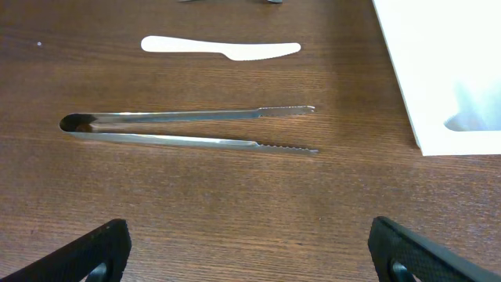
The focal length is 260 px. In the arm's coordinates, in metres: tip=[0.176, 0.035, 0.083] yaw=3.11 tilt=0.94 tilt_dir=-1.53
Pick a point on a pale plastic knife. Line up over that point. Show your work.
Pale plastic knife: at (239, 52)
Where the gripper would land: (262, 251)
Offset right in the image ≈ -0.022 m
Offset up in the image ≈ 0.192 m
Image right, in the arm's axes = (cos(yaw), sin(yaw)) = (cos(3.11), sin(3.11)) = (-1.000, 0.032)
Image up, in the arm's axes = (-sin(yaw), cos(yaw)) = (-0.032, -1.000)
Move = offset right × image right + offset up × image up = -0.022 × (-1.000, 0.032) + 0.192 × (-0.032, -1.000) = (0.016, -0.193) m
Goal = tip + move = (0.176, 0.035) + (0.016, -0.193) = (0.192, -0.158) m
Length of the move = √(0.016² + (-0.193)²) = 0.194 m
Lined up to begin with (within 0.02 m)? 0.194 ≥ 0.02, so no
